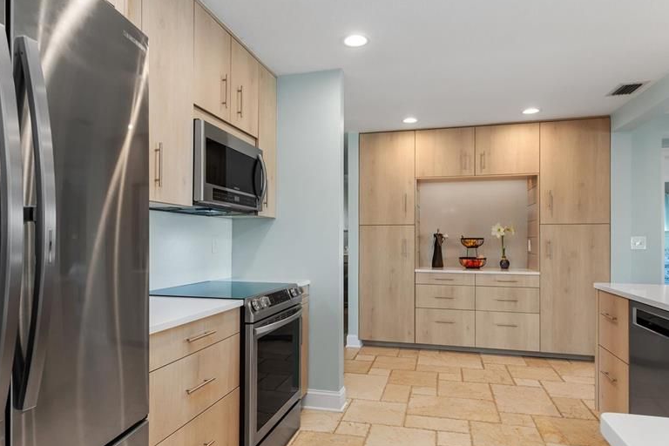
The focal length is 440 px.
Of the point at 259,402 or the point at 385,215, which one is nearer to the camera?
the point at 259,402

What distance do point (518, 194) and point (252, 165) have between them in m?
3.54

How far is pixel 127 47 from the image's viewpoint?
1176 millimetres

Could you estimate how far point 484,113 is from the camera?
4405 mm

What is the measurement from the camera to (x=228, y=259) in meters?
3.35

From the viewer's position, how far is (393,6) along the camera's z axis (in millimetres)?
2385

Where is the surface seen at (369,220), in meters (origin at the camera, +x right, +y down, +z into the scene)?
(0.40, -0.02, 5.03)

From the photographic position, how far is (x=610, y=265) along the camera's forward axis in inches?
175

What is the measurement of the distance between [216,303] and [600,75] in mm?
3248

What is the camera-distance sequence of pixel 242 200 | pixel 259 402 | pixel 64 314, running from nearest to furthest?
pixel 64 314 → pixel 259 402 → pixel 242 200

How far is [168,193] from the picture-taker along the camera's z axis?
2.08 m

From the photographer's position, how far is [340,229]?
127 inches

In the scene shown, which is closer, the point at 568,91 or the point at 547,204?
the point at 568,91

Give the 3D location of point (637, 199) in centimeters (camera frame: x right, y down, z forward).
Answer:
(303, -24, 446)

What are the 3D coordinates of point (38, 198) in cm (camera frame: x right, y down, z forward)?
(-54, -4, 80)

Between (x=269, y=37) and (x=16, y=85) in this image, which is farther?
(x=269, y=37)

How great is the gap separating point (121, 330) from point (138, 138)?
1.70 feet

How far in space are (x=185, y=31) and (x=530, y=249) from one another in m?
4.19

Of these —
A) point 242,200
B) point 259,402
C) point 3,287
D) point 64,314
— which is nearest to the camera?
point 3,287

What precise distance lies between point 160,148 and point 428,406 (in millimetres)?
2544

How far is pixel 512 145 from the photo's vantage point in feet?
15.5

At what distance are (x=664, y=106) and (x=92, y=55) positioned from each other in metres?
4.19

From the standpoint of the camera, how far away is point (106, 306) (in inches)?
42.3
